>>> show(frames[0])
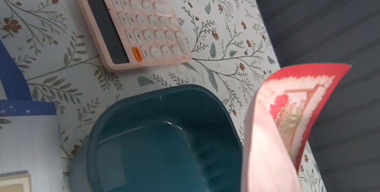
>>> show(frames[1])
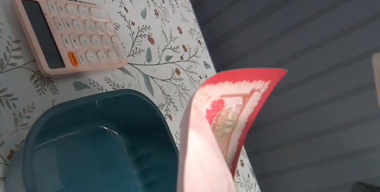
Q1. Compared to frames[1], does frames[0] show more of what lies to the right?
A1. no

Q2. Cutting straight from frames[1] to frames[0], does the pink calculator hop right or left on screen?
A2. right

